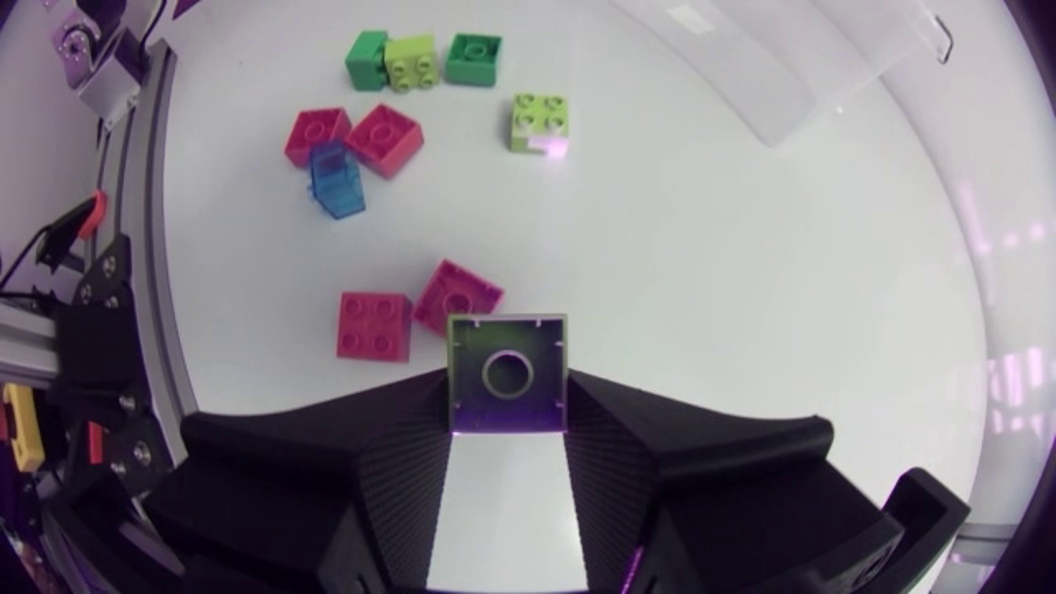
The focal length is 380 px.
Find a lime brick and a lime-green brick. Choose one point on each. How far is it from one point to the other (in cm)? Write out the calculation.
Lime brick: at (540, 119), depth ~ 19.3 cm
Lime-green brick: at (509, 378), depth ~ 9.5 cm
Offset across the image ~ 11.4 cm
Depth offset = 19.3 - 9.5 = 9.8 cm
Straight-line distance = sqrt(offset across the image**2 + depth offset**2) = sqrt(11.4**2 + 9.8**2) = 15.0 cm
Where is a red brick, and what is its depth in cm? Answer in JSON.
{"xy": [377, 324], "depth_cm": 16.3}
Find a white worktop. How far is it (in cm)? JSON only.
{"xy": [743, 297], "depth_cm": 19.4}
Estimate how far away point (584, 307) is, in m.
0.188
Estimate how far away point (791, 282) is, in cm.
19.8
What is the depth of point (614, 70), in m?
0.233
